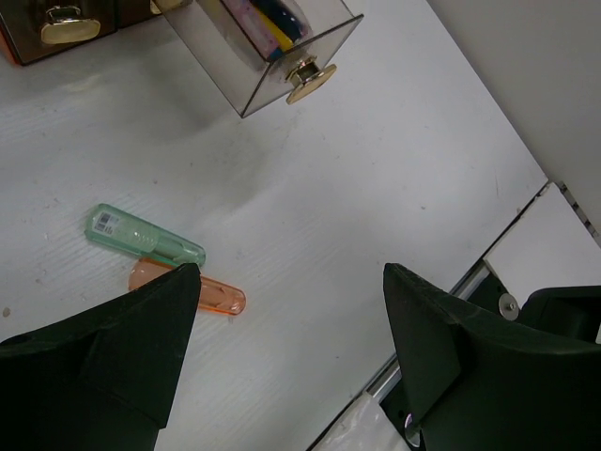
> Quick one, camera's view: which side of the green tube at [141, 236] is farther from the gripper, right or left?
left
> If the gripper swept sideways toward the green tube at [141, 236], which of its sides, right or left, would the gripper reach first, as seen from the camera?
right
